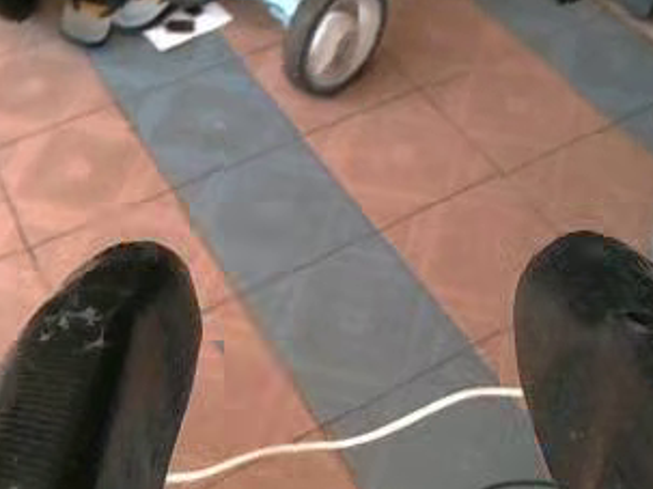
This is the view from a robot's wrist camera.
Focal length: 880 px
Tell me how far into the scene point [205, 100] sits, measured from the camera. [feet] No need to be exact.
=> Its depth is about 4 ft.
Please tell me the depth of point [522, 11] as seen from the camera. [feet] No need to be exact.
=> The depth is 4 ft.
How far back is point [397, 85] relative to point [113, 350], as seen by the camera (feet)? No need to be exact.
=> Point [397, 85] is 4 ft farther back.
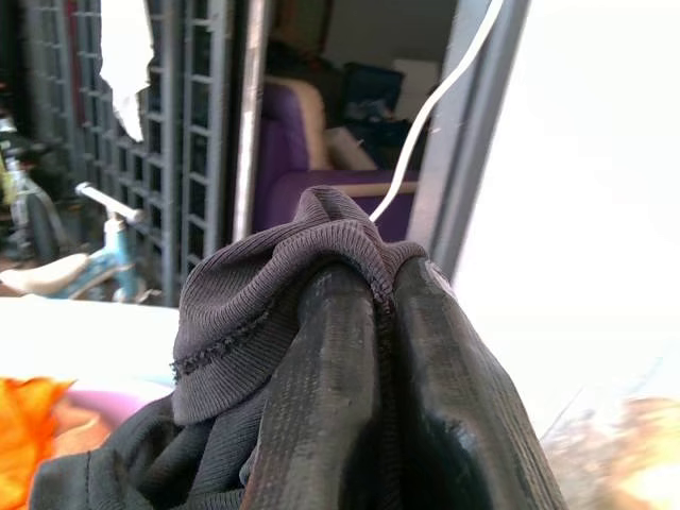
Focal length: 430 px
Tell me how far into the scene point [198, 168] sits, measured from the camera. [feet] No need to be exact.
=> Its depth is about 4 ft.
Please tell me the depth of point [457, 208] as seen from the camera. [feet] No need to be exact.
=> The depth is 2 ft.
